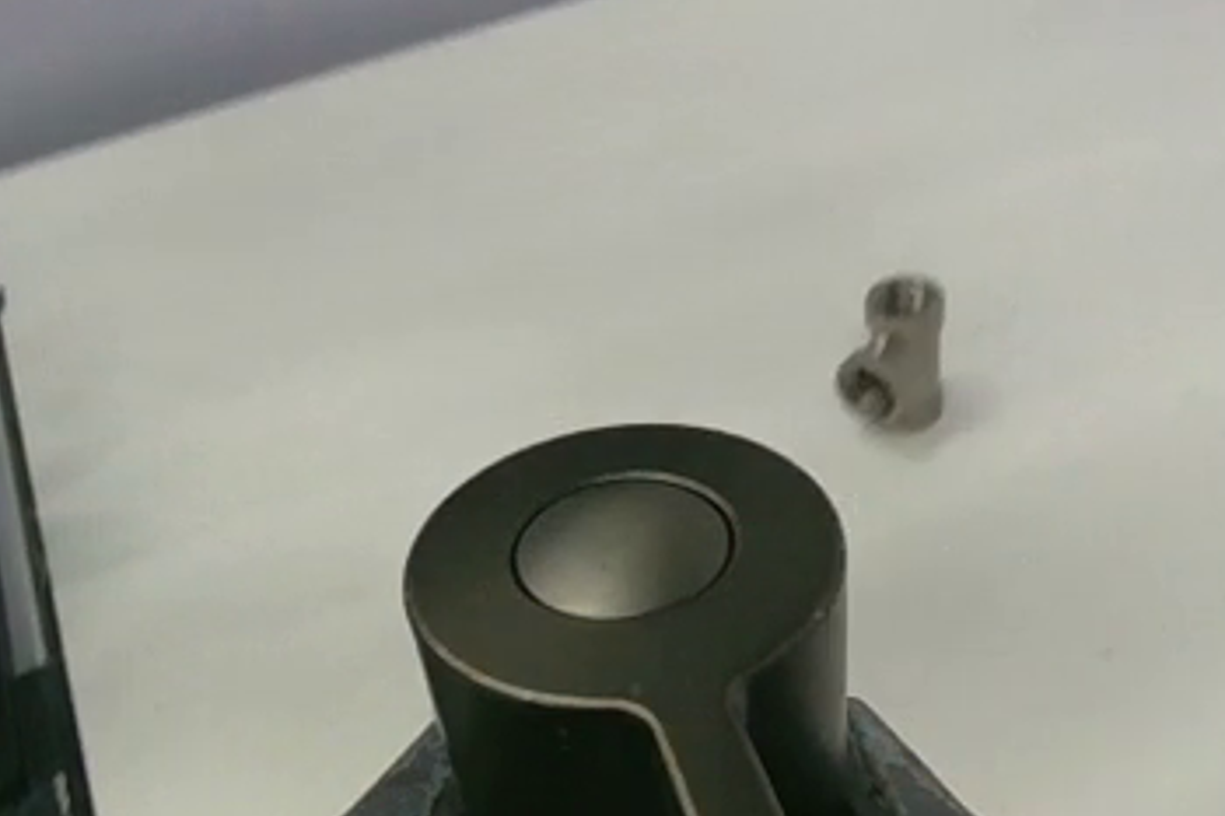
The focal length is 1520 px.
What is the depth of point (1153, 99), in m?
0.632
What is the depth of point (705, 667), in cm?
9.5
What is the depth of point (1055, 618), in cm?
44.3
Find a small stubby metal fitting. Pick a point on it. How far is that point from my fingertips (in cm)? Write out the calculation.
Where the fingertips would meet: at (662, 726), depth: about 15.0 cm
Small stubby metal fitting: at (887, 376), depth: about 48.1 cm
Ahead = object depth - fingertip depth = 48.1 - 15.0 = 33.1 cm
Right of the fingertips: about 6.8 cm
Down from the fingertips: about -7.3 cm
Total distance = sqrt(ahead^2 + right^2 + down^2) = sqrt(33.1^2 + 6.8^2 + (-7.3)^2) = 34.6 cm
